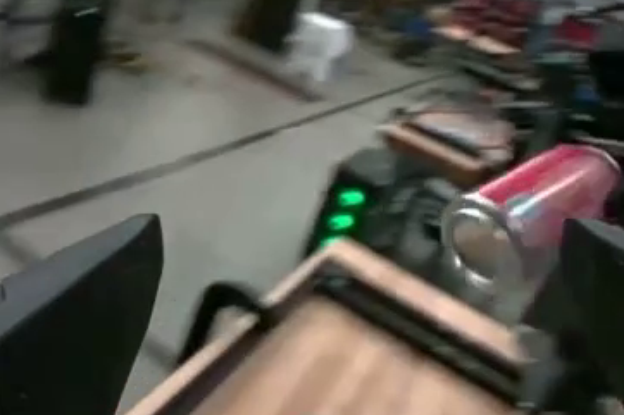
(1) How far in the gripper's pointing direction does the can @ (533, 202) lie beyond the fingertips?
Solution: 0.174 meters.
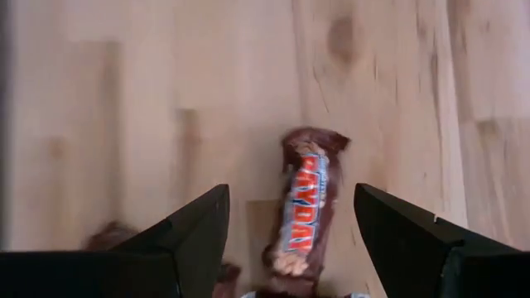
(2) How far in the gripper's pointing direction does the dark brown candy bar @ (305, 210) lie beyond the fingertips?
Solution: 0.029 meters.
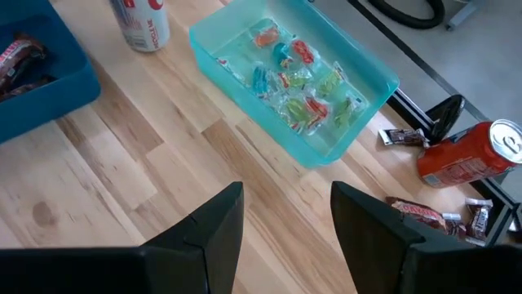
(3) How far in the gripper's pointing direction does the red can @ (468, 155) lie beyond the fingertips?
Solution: 0.205 meters.
